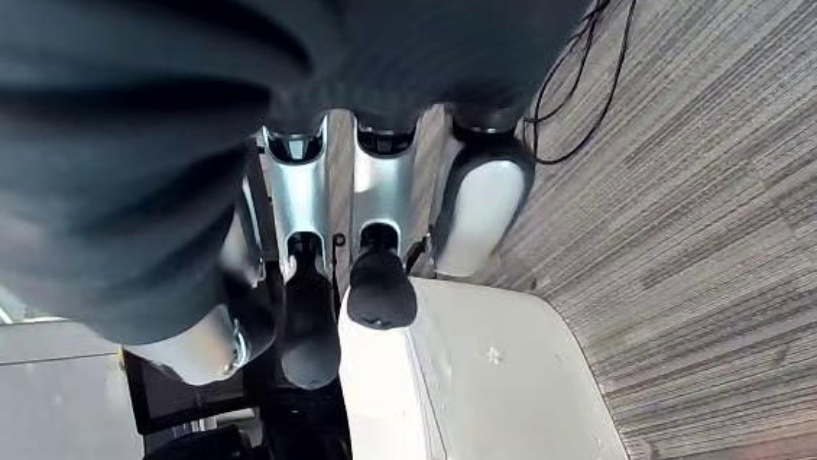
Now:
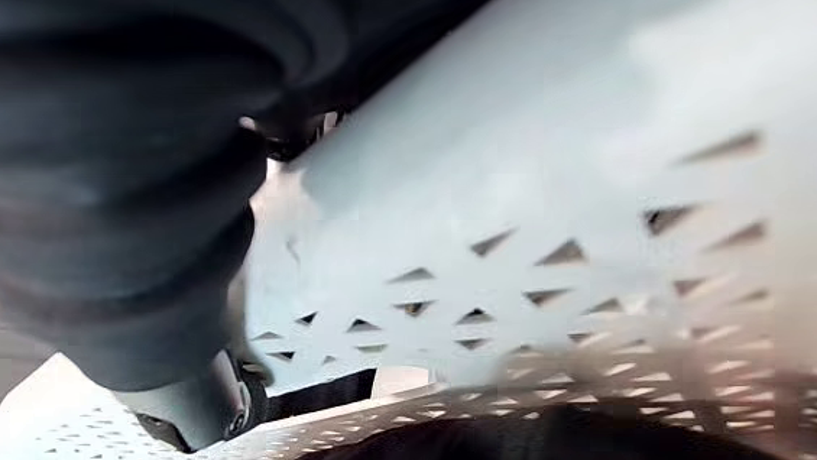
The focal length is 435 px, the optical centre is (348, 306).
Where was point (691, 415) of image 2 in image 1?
out of view
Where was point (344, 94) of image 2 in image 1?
moved
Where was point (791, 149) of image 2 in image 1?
out of view
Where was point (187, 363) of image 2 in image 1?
on the gripper
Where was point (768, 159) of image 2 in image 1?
out of view
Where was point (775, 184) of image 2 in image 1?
out of view
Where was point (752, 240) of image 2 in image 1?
out of view
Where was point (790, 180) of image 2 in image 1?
out of view
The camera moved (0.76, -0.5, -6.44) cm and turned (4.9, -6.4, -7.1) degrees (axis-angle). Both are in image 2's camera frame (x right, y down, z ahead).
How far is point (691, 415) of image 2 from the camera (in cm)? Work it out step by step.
Same point in image 1: out of view, so can't triangulate
Depth ~ 11.2 cm
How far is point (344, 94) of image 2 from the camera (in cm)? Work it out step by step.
Same point in image 1: it moved, so can't triangulate
Depth ~ 6.2 cm
